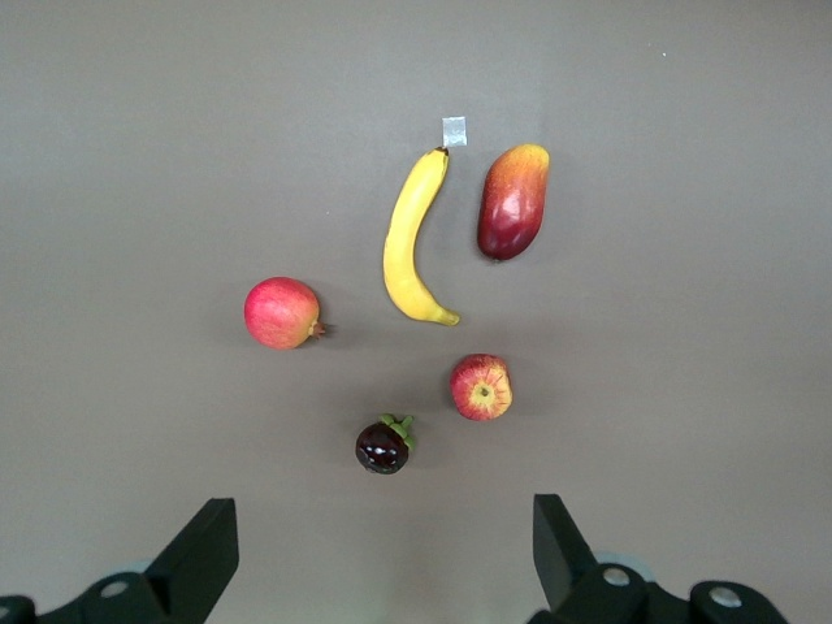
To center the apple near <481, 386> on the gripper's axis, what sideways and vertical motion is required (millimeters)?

Right by 74 mm, down by 42 mm

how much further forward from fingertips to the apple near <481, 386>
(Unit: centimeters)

Approx. 36.2 cm

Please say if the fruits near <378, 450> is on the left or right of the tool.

Left

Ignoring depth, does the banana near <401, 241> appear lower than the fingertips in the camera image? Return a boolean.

False

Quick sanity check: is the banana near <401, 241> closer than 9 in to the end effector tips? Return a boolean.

False

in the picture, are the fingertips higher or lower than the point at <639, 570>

Higher

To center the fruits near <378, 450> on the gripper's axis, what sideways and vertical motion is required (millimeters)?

Left by 35 mm, down by 117 mm

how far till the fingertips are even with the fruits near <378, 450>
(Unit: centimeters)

Approx. 38.0 cm

